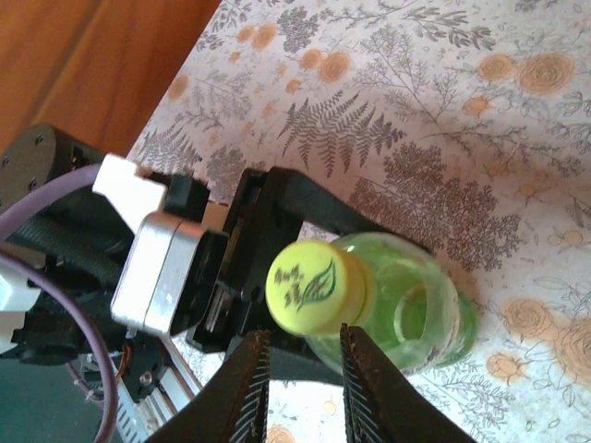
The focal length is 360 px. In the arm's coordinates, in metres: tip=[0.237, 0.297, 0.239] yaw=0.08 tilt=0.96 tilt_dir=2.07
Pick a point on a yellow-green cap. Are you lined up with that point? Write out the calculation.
Yellow-green cap: at (311, 287)
Spot straight below the gripper: (319, 346)
Gap right in the picture ≈ -0.001 m
Gap up in the picture ≈ 0.017 m
Picture right, in the arm's axes = (cos(yaw), sin(yaw)) = (cos(0.08), sin(0.08)) = (0.997, 0.080)
Picture up, in the arm's axes = (-sin(yaw), cos(yaw)) = (-0.080, 0.997)
Move = gap right × picture right + gap up × picture up = -0.001 × (0.997, 0.080) + 0.017 × (-0.080, 0.997) = (-0.002, 0.017) m
Goal = tip + move = (0.237, 0.297) + (-0.002, 0.017) = (0.235, 0.314) m
Length of the move = √((-0.002)² + 0.017²) = 0.017 m
Lined up (within 0.02 m)? 0.017 < 0.02, so yes
